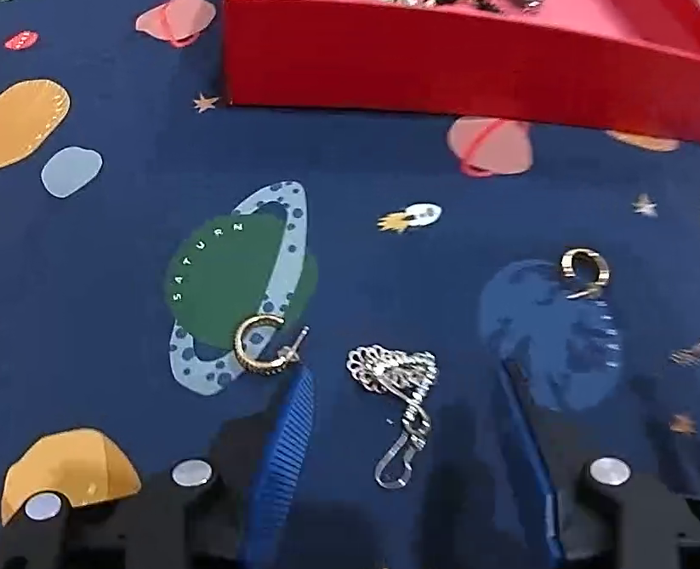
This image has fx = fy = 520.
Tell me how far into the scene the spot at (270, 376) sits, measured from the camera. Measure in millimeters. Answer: 144
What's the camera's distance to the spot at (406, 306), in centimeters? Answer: 15.9
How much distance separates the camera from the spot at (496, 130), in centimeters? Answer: 20.3
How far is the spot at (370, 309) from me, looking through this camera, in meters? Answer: 0.157
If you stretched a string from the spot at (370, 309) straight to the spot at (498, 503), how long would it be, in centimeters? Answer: 6.8
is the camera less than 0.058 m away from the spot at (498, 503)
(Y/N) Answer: N
